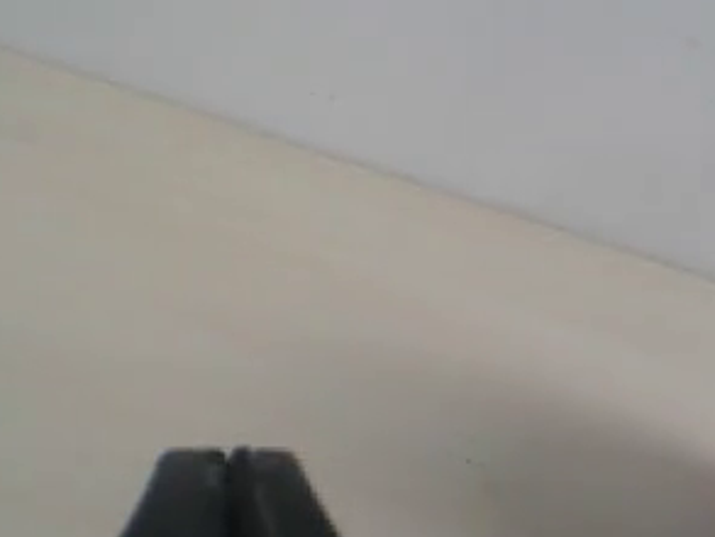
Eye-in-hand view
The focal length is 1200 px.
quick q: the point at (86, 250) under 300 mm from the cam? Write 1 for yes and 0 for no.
0
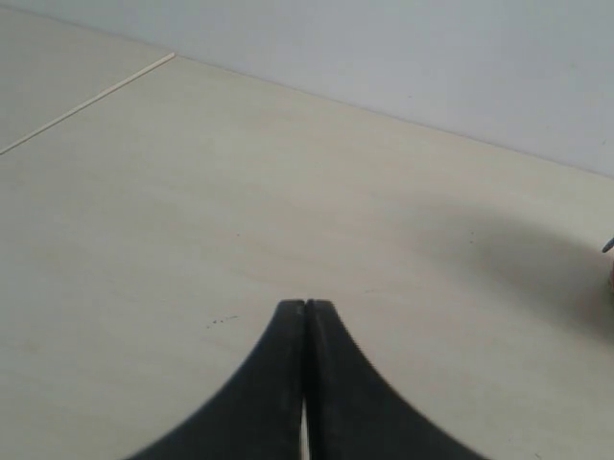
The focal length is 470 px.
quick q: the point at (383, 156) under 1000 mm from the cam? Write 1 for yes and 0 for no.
1
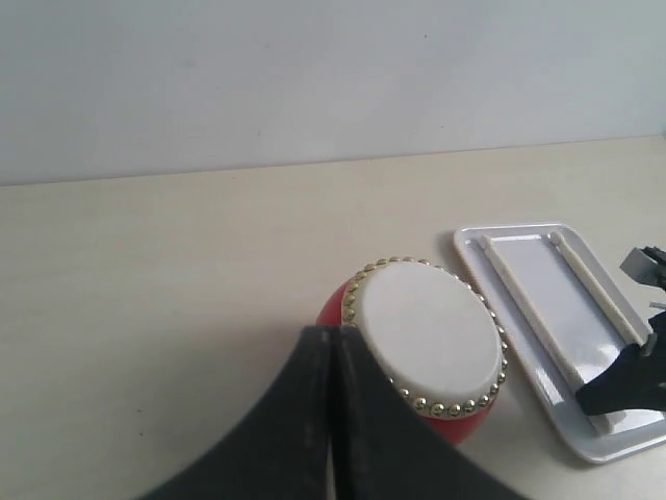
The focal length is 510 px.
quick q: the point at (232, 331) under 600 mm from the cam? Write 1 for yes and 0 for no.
1
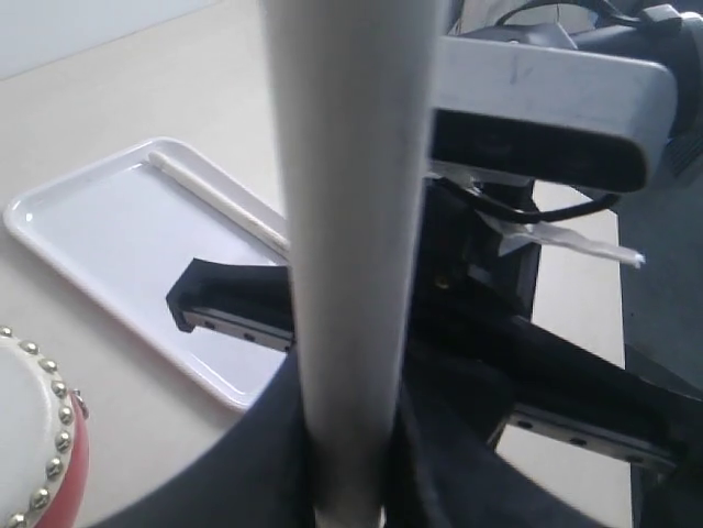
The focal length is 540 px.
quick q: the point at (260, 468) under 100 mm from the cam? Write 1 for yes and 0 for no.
1
